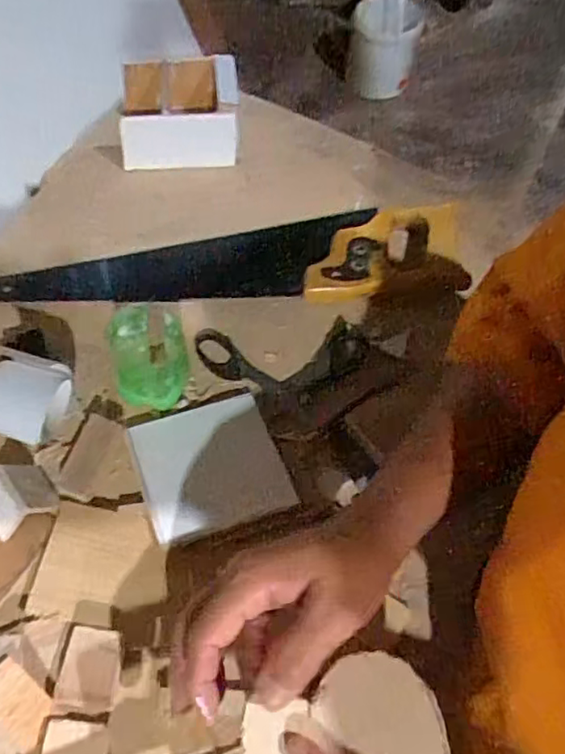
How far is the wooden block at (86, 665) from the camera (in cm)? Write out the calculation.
Edges: (86, 626), (86, 715)
Real size ≈ 5.6 cm
Size in pixels = 715 - 626 = 89 px
Focal length ≈ 630 px
Depth = focal length · real size / size in pixels = 630 · 5.6 / 89 = 39.6 cm
